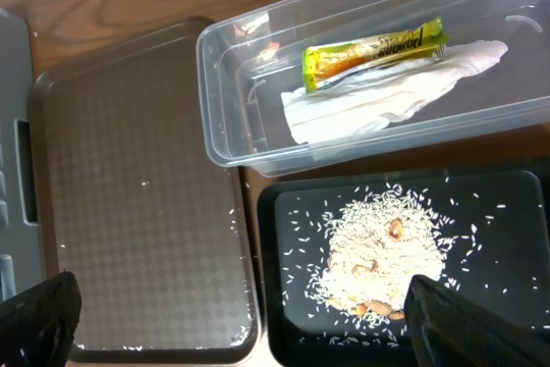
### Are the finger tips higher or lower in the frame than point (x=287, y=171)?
lower

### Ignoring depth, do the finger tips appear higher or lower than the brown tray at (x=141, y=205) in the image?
lower

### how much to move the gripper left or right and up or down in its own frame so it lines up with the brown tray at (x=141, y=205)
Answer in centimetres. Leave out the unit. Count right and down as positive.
(-12.7, 13.2)

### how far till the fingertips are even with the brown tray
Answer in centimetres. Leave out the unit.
30.0

